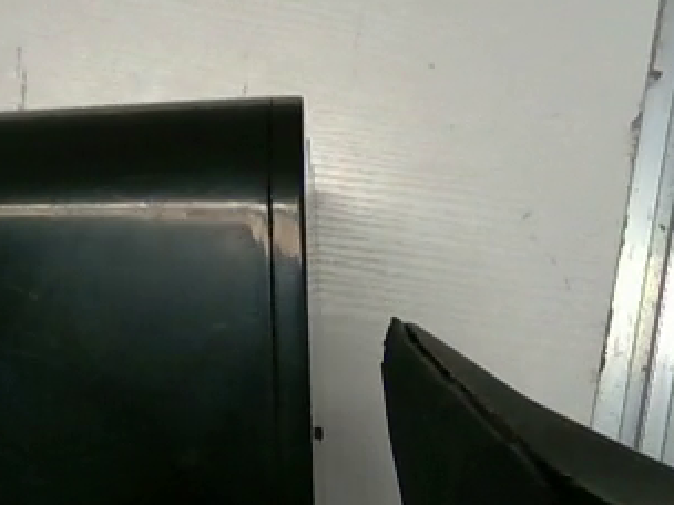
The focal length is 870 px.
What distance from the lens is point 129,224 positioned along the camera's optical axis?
0.204 meters

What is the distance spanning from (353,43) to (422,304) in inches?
4.76

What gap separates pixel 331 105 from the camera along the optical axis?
0.394 m

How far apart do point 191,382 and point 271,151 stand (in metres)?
0.058

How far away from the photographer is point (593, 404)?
38.9 cm

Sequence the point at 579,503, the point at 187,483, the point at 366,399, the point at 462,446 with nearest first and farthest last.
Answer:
the point at 579,503, the point at 462,446, the point at 187,483, the point at 366,399

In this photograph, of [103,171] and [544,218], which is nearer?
[103,171]

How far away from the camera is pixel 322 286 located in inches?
15.30

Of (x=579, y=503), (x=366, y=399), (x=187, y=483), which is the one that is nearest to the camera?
(x=579, y=503)

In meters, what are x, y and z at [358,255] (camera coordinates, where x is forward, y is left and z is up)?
(0.390, -0.008, -0.001)

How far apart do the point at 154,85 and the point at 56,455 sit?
0.231 meters

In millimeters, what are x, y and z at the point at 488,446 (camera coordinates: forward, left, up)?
(99, -16, -21)

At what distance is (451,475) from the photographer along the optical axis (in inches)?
4.43

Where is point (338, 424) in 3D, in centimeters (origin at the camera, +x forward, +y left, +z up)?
(38.5, 0.1, -7.5)

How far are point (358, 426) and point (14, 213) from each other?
218 mm

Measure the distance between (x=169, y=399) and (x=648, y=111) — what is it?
288mm

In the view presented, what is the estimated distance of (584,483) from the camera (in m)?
0.085

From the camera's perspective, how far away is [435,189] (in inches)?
15.43

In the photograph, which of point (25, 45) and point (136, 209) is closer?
point (136, 209)

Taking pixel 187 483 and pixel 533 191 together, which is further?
pixel 533 191

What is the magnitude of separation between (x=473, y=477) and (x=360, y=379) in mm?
284

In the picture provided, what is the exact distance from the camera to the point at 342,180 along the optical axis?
39.2cm

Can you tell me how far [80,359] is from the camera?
20.2 centimetres
